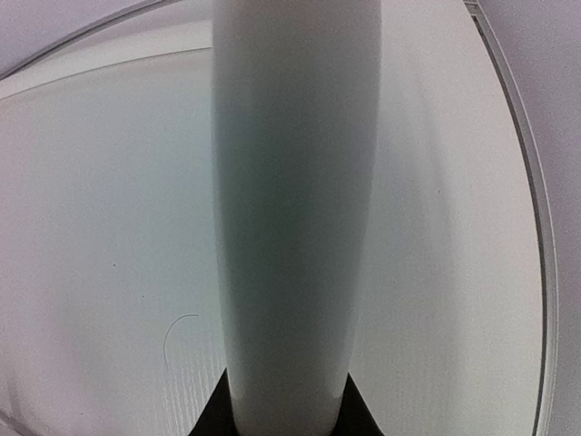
Distance of the surface at column 189, row 244 from the lens? In m, please.
0.206 meters
Distance of the surface at column 454, row 401 from the lens? In m, please.
0.160 meters
Distance of the surface at column 467, row 143 from the lens? In m, please.
0.187 meters
Distance of the surface at column 24, row 155 from the lens? In m, please.
0.256 meters
Distance of the surface at column 397, row 233 from the lens? In m, please.
0.186 meters
